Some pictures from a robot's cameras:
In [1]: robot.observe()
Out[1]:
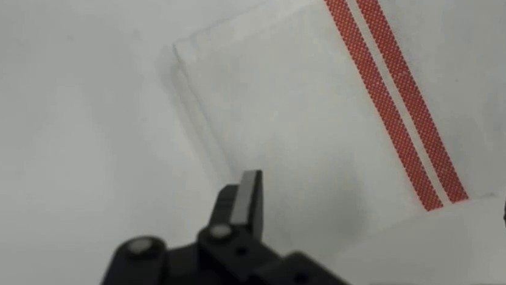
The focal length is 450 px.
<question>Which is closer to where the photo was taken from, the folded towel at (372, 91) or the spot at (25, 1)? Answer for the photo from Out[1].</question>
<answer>folded towel at (372, 91)</answer>
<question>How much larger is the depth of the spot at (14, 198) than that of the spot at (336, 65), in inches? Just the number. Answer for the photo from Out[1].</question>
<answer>3.6</answer>
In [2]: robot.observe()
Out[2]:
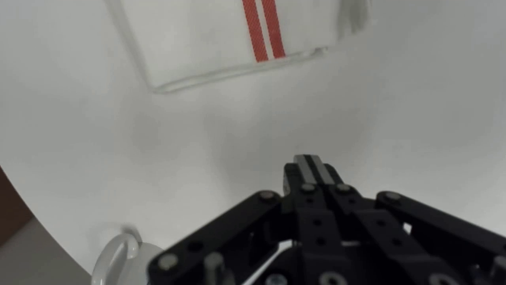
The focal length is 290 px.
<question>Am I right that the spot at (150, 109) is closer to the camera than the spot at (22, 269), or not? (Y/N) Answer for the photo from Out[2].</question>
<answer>Y</answer>
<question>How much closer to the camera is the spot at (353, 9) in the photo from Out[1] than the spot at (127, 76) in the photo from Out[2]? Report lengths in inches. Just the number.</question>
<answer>1.7</answer>
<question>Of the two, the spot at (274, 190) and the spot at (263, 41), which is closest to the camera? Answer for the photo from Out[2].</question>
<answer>spot at (263, 41)</answer>
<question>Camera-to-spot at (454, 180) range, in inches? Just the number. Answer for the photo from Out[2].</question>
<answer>10.8</answer>
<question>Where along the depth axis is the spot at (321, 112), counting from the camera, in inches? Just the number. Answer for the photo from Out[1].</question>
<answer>10.3</answer>
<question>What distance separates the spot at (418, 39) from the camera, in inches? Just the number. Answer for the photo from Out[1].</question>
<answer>9.3</answer>
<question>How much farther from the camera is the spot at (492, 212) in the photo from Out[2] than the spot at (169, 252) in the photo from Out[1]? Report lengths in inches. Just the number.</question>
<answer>6.7</answer>
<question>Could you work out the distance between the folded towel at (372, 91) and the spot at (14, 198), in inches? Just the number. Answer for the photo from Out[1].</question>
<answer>10.5</answer>
